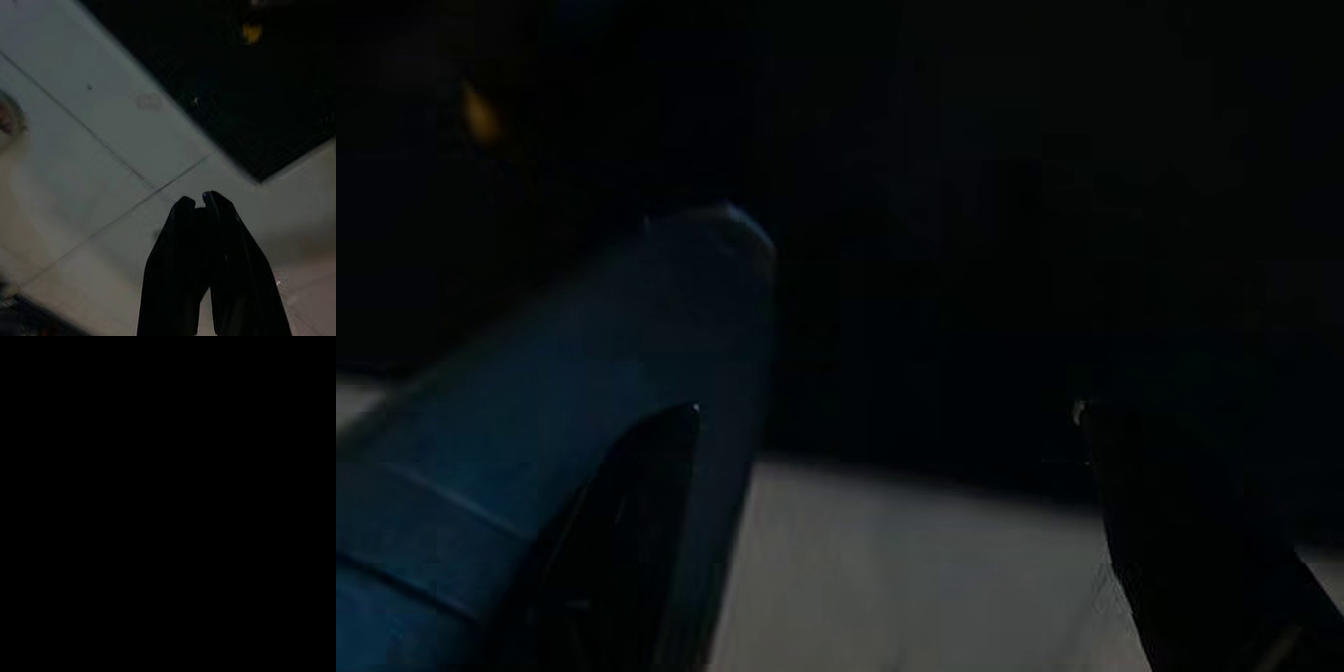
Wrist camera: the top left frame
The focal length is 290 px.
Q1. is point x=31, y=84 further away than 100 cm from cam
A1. No

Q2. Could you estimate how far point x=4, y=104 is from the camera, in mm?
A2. About 580 mm.

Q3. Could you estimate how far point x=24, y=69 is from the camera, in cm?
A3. 54.2 cm, roughly.

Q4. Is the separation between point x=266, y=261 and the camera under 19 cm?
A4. Yes

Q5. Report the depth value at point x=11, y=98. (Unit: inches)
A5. Around 22.7 in.

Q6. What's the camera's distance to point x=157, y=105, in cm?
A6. Estimated at 54.6 cm.

